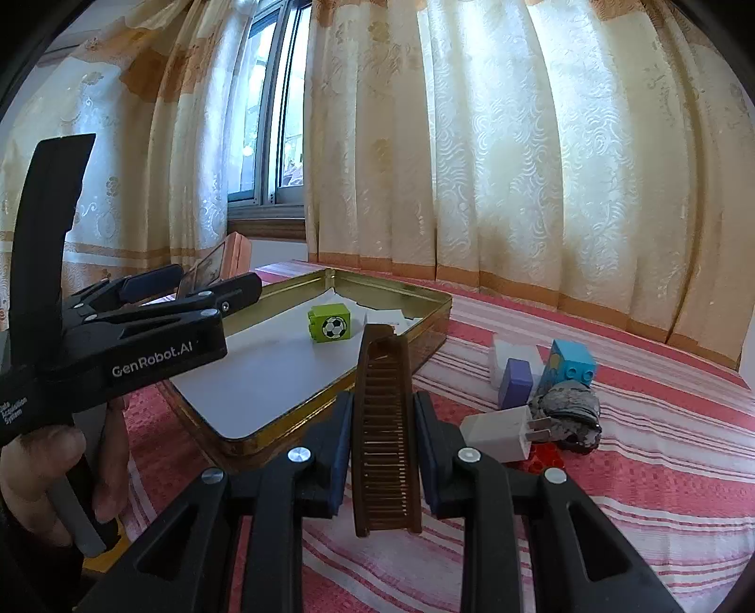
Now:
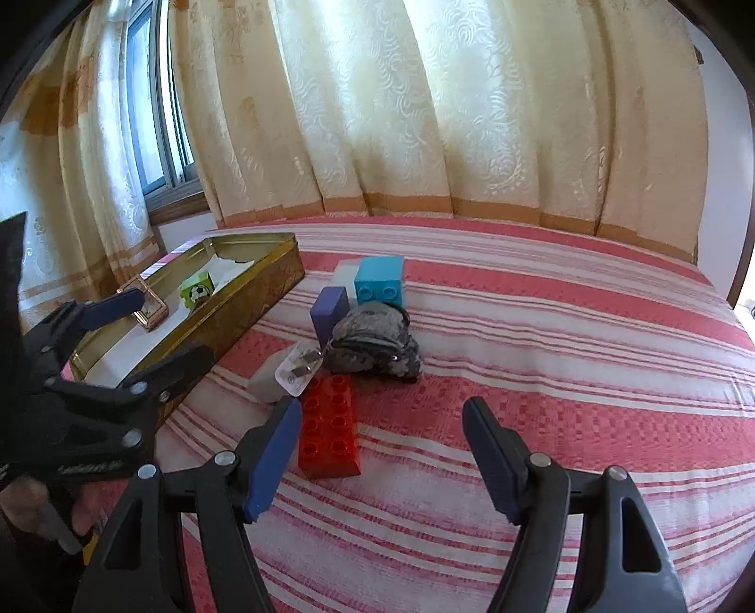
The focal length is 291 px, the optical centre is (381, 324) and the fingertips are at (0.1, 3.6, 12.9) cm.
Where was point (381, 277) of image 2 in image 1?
[581, 359]
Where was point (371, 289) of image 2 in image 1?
[576, 369]
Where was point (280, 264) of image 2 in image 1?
[438, 323]
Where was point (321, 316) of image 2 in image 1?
[520, 385]
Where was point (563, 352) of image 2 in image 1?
[668, 437]
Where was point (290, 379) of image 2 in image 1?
[524, 443]
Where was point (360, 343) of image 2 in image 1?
[575, 414]
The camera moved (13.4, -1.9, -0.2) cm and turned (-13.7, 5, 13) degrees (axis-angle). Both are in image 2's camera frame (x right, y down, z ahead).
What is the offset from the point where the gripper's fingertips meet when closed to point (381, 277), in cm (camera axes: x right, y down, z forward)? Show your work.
Match in image 1: (581, 359)
Lens distortion: too large to triangulate
Depth by eye ≈ 19.2 cm
Right of the camera = (x - centre x) · depth / focal length = (381 - 381) · 19.2 / 291 = 0.0 cm
Down from the camera = (y - centre y) · depth / focal length = (277 - 324) · 19.2 / 291 = -3.1 cm
From the fingertips = (right, down, depth) - fingertips = (0.0, -3.1, 19.2) - (0.1, 3.6, 12.9) = (-0.1, -6.7, 6.3) cm
Is that point where the fingertips would close? no
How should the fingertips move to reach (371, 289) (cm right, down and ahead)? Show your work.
Match in image 1: (576, 369)
Lens distortion: too large to triangulate
Depth by eye ≈ 18.9 cm
Right of the camera = (x - centre x) · depth / focal length = (371 - 381) · 18.9 / 291 = -0.6 cm
Down from the camera = (y - centre y) · depth / focal length = (289 - 324) · 18.9 / 291 = -2.3 cm
From the fingertips = (right, down, depth) - fingertips = (-0.6, -2.3, 18.9) - (0.1, 3.6, 12.9) = (-0.7, -5.9, 6.0) cm
Is that point where the fingertips would close? no
